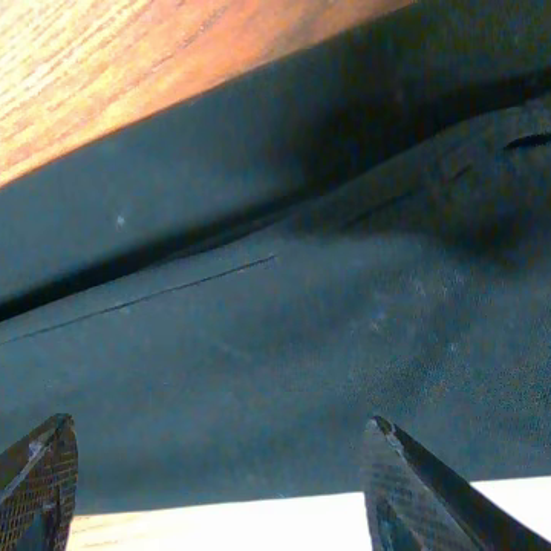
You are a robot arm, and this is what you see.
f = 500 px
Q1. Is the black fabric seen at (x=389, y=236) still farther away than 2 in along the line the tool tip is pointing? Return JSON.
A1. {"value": true}

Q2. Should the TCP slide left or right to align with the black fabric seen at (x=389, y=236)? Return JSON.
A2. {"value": "right"}

